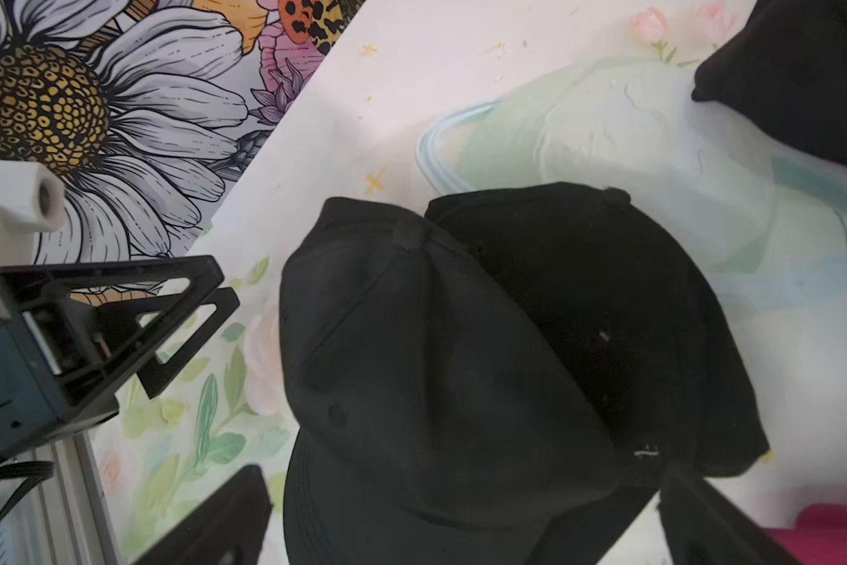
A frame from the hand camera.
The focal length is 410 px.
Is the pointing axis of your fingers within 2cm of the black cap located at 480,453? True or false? false
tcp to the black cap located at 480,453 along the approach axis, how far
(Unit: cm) 4.4cm
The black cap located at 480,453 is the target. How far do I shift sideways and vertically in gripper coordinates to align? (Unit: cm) right: 0.6cm / down: 4.8cm
